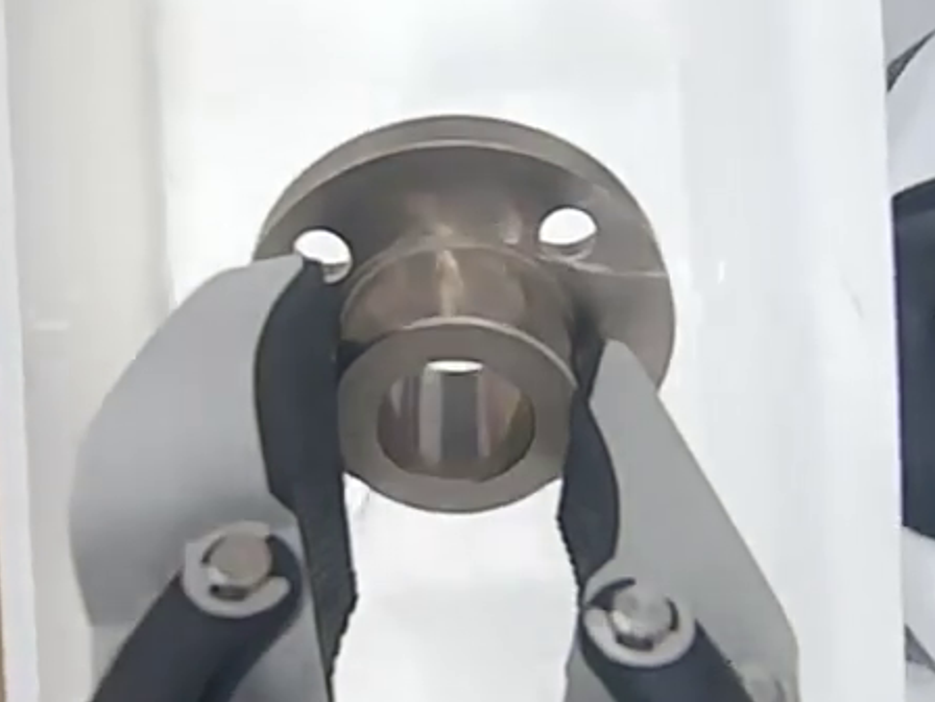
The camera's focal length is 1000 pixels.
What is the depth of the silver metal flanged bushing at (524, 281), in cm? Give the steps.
True size ≈ 4.0 cm
Opposite edges: (341, 358), (652, 229)
Size in the image = √((652 − 341)² + (358 − 229)²) = 337 px
Depth = focal length × true size / size in the image = 1000 × 4.0 / 337 = 11.9 cm
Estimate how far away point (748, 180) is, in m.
0.319
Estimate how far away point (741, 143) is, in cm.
32.0
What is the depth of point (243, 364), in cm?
9.8
